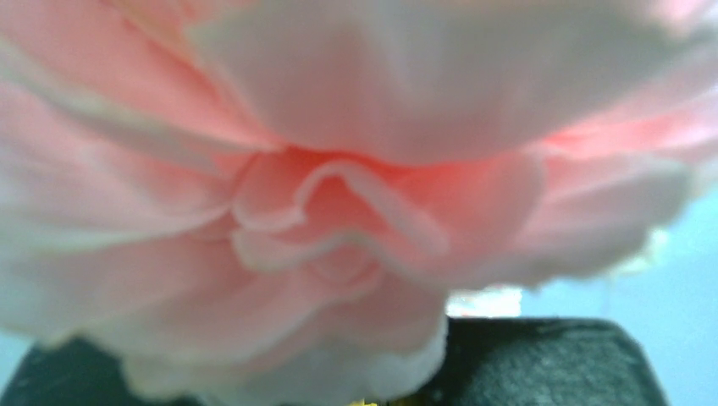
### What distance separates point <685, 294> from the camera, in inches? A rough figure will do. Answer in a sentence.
From the viewpoint of this photo, point <685, 294> is 22 inches away.

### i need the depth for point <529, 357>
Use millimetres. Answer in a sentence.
In camera coordinates, point <529, 357> has a depth of 31 millimetres.

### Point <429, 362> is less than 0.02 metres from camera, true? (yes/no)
No.

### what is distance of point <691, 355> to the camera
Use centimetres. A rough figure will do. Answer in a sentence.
In this image, the depth of point <691, 355> is roughly 56 centimetres.

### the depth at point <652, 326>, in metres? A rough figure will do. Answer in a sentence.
The distance between the lens and point <652, 326> is 0.58 metres.

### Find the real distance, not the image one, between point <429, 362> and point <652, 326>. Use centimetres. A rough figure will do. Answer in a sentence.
A straight line from point <429, 362> to point <652, 326> would be 74 centimetres long.

